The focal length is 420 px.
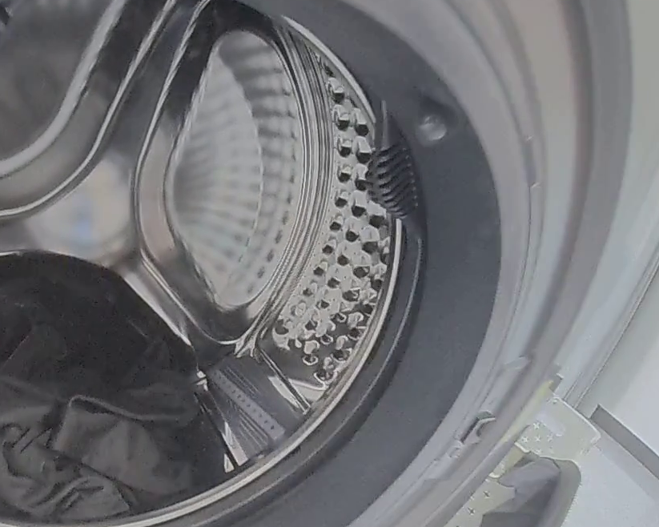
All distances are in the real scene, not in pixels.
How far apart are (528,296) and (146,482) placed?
0.29m

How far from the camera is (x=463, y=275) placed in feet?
0.64

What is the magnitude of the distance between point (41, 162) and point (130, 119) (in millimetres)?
82

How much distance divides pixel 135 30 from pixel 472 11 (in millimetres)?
303

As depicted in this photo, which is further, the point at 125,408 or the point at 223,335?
the point at 223,335

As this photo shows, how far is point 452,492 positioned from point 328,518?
0.11 m

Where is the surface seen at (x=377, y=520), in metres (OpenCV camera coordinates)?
(0.036, 0.159, 0.233)

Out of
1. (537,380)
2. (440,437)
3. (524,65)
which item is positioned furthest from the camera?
(537,380)

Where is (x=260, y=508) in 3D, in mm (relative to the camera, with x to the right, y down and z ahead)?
(-43, 167, 252)

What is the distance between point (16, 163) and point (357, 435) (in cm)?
32.8

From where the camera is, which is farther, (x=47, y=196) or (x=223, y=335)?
(x=223, y=335)

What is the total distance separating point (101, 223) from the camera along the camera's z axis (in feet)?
1.09

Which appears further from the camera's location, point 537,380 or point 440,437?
point 537,380

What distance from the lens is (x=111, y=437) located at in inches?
10.69

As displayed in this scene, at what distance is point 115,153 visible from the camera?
1.052 feet

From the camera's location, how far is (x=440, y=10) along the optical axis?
0.10m

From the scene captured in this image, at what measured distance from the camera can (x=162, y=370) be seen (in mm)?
360

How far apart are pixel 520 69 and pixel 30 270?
0.37 meters

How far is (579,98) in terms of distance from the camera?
152mm

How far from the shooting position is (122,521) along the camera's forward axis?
22.0 cm

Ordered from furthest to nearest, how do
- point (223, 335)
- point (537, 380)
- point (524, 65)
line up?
point (223, 335) → point (537, 380) → point (524, 65)

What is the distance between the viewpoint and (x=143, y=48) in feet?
1.02

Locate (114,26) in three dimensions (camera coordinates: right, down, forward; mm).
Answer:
(-161, -200, 292)
